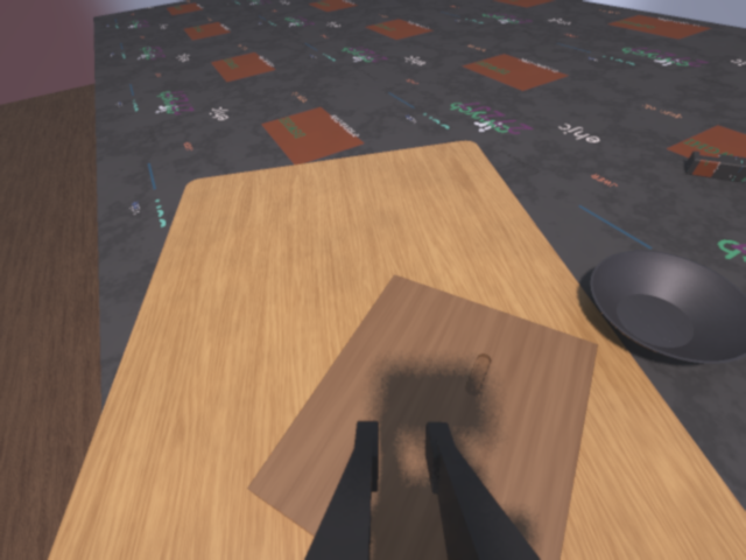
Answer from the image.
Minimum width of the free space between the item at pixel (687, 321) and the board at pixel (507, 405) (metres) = 0.015
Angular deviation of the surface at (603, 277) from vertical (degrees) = 44
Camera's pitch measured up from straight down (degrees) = 43
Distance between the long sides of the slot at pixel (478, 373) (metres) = 0.009
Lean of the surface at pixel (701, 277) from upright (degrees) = 42
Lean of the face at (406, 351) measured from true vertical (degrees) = 90
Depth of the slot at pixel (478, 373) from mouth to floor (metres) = 0.004
